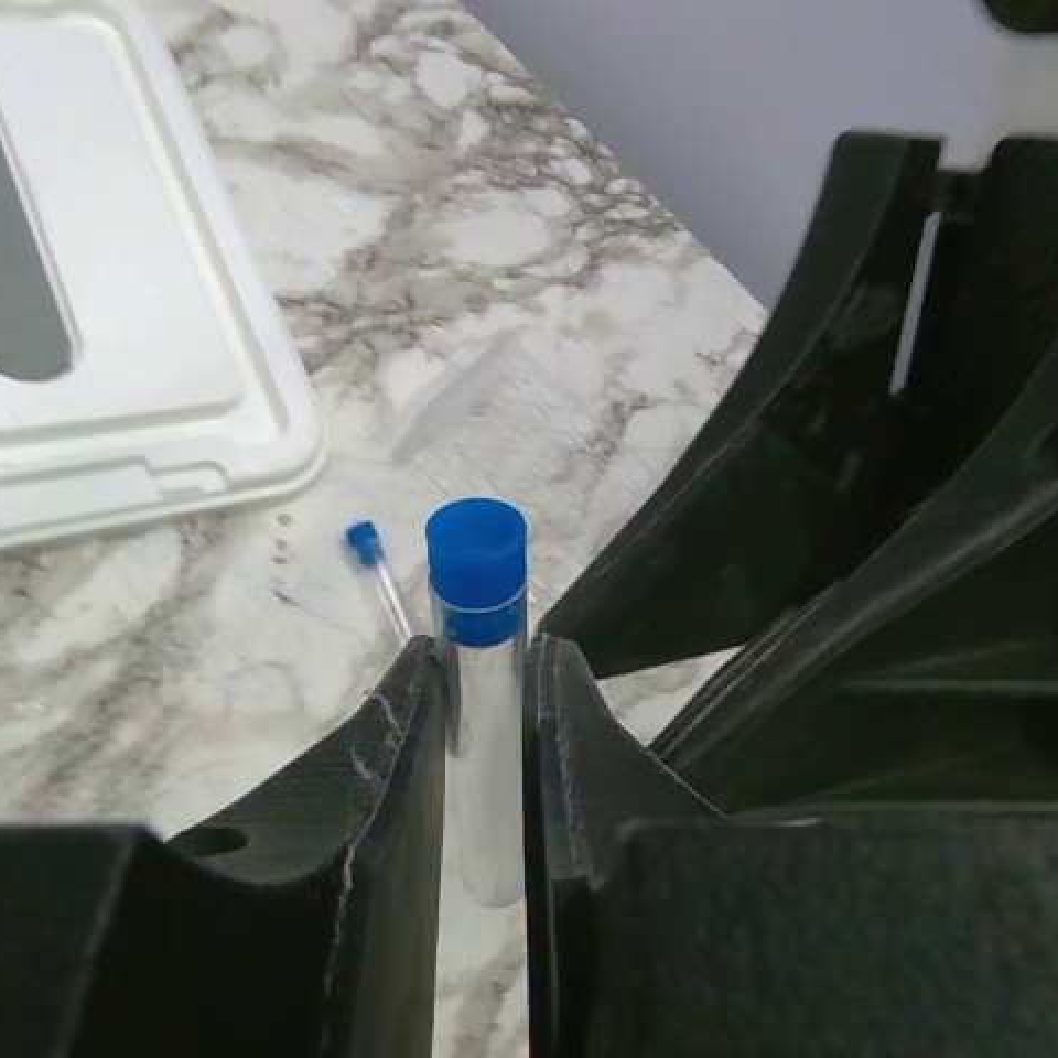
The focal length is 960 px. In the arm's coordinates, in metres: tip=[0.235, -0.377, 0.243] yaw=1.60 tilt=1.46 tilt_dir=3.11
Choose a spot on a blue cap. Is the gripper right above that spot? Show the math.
Blue cap: pixel (477, 563)
Where the gripper would land: (215, 924)
Gap right in the image ≈ -0.017 m (measured parallel to the ground, though from here the point appears right of the landing spot)
Gap up in the image ≈ -0.005 m (measured parallel to the ground, though from here the point appears above the landing spot)
Image right, in the arm's axes = (cos(yaw), sin(yaw)) = (cos(1.60), sin(1.60)) = (-0.029, 1.000)
Image up, in the arm's axes = (-sin(yaw), cos(yaw)) = (-1.000, -0.029)
Move = gap right · image right + gap up · image up = -0.017 · (-0.029, 1.000) + (-0.005) · (-1.000, -0.029) = (0.005, -0.017) m
Target = tip + move = (0.235, -0.377) + (0.005, -0.017) = (0.240, -0.394) m
Distance to move = √(0.005² + (-0.017)²) = 0.018 m
Lined up (within 0.02 m)? 0.018 < 0.02, so yes
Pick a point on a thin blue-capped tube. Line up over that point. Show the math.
Thin blue-capped tube: pixel (371, 569)
Where the gripper would land: (215, 924)
Gap right in the image ≈ 0.040 m
Gap up in the image ≈ 0.145 m
Image right, in the arm's axes = (cos(yaw), sin(yaw)) = (cos(1.60), sin(1.60)) = (-0.029, 1.000)
Image up, in the arm's axes = (-sin(yaw), cos(yaw)) = (-1.000, -0.029)
Move = gap right · image right + gap up · image up = 0.040 · (-0.029, 1.000) + 0.145 · (-1.000, -0.029) = (-0.146, 0.036) m
Target = tip + move = (0.235, -0.377) + (-0.146, 0.036) = (0.089, -0.341) m
Distance to move = √((-0.146)² + 0.036²) = 0.150 m
Lined up already (within 0.02 m)? 0.150 ≥ 0.02, so no
